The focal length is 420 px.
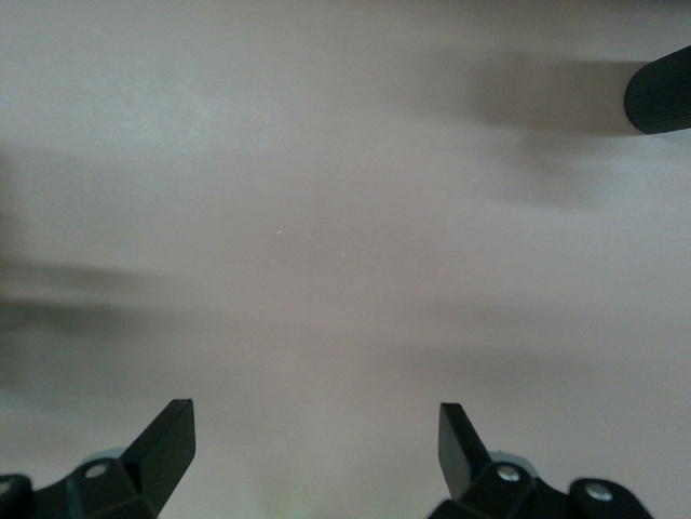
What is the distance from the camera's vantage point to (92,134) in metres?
0.57

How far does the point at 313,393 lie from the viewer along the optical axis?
2.103ft

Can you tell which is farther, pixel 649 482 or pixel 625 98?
pixel 649 482

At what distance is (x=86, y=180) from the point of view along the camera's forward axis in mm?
579

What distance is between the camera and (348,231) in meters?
0.60

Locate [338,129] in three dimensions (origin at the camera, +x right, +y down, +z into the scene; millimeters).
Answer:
(-13, -180, 570)

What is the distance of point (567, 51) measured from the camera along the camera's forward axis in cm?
55.5

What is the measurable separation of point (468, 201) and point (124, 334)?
1.773 ft

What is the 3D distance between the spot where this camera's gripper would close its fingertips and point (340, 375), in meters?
0.49

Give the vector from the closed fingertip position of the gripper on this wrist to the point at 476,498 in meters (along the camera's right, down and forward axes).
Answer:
(0.041, -0.005, -0.068)

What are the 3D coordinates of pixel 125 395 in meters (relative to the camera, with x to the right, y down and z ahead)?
(-0.343, 0.206, 0.638)

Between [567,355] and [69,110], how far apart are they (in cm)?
79.6

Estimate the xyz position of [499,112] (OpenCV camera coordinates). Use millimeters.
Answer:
(207, -202, 569)

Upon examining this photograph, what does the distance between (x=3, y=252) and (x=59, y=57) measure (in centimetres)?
28.5

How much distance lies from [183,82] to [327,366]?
17.63 inches

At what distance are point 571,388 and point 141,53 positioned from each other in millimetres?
786

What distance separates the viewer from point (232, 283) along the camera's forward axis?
60.8 cm

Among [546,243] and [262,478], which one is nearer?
[546,243]

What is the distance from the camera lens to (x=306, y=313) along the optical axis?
0.62m

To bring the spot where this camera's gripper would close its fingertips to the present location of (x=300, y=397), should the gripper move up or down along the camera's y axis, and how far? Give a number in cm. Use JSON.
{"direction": "down", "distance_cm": 15.0}

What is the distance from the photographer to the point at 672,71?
0.47 metres

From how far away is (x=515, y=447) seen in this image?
661 millimetres

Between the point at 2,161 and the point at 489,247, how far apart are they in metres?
0.69

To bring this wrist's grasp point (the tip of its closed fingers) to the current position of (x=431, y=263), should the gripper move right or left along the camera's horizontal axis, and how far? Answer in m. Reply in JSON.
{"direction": "right", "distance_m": 0.131}
